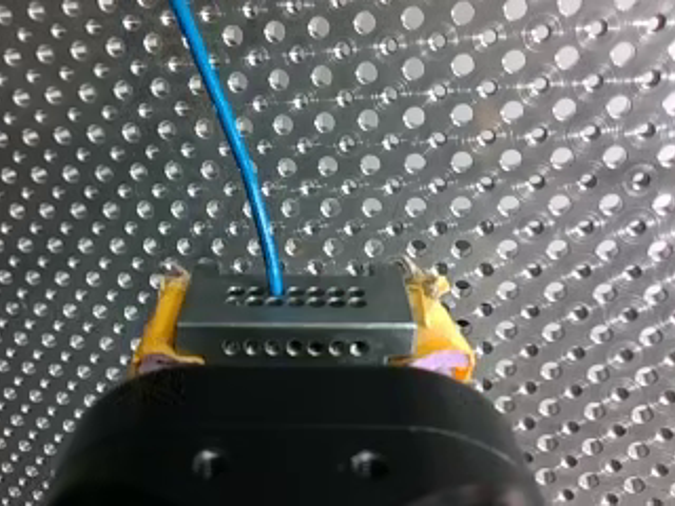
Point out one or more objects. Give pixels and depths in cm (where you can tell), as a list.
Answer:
- dark grey connector (292, 302): 11.5 cm
- blue cable (239, 157)

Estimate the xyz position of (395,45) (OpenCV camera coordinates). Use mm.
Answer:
(24, -88, 274)

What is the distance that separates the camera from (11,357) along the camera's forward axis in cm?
38.4

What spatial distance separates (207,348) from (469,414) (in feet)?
0.159

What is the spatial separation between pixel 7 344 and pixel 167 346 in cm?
32.6

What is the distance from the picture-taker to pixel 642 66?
25.6 cm

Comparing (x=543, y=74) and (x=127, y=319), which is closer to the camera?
(x=543, y=74)

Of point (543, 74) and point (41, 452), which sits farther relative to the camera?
point (41, 452)

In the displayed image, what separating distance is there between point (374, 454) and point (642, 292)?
24.1cm

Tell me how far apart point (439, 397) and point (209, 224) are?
254 millimetres

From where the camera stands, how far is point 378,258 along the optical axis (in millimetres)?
304

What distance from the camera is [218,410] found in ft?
0.259

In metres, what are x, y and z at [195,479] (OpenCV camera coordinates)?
(-0.016, 0.025, 0.069)

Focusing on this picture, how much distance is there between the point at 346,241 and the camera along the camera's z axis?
30.5cm

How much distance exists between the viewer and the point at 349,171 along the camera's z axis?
0.295 meters

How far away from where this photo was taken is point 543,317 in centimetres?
29.4

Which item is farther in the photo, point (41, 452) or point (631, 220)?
point (41, 452)

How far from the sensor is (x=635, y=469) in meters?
0.308
